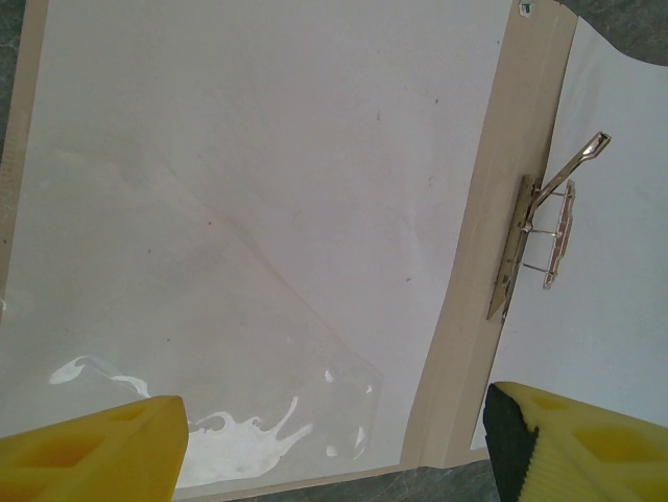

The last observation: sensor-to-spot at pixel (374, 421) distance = 0.244 m
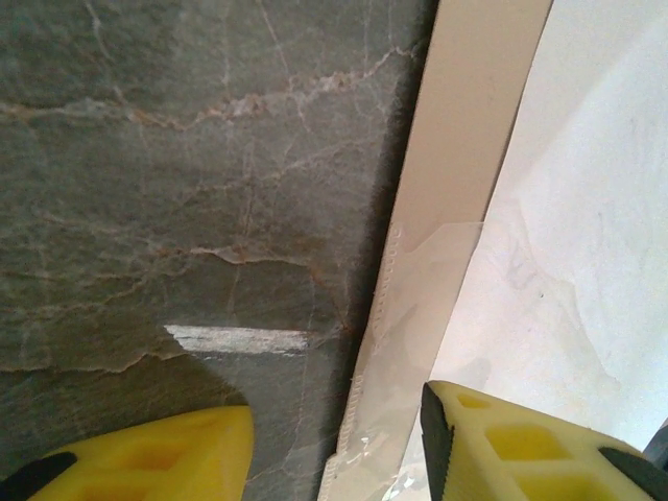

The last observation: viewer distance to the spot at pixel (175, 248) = 0.069 m
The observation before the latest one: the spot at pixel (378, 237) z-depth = 0.222 m
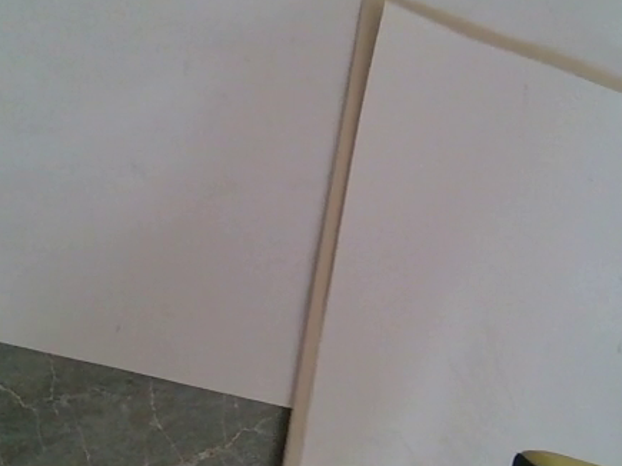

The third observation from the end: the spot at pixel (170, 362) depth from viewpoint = 0.180 m
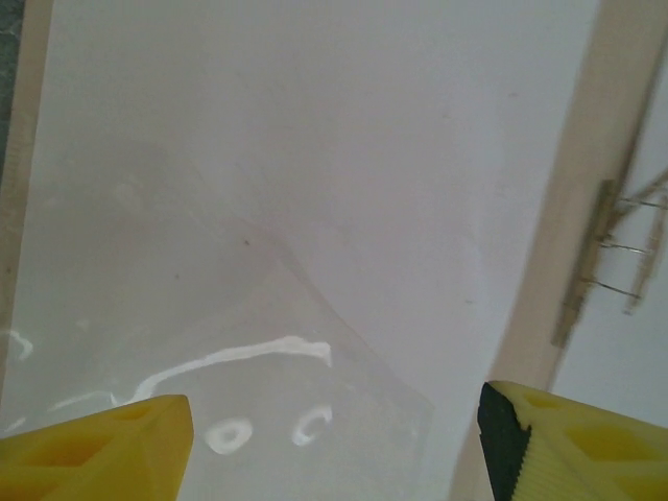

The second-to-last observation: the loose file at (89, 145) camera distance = 0.156 m
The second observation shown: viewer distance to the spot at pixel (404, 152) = 0.084 m
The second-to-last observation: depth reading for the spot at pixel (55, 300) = 0.153 m
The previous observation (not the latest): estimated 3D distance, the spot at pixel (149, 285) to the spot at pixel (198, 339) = 0.023 m
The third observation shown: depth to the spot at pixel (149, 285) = 0.163 m
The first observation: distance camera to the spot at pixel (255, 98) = 0.177 m
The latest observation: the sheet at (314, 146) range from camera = 0.154 m
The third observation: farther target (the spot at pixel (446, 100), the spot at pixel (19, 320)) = The spot at pixel (446, 100)
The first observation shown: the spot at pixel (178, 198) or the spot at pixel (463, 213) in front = The spot at pixel (178, 198)
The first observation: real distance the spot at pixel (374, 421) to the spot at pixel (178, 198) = 0.169 m
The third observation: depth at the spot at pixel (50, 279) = 0.152 m
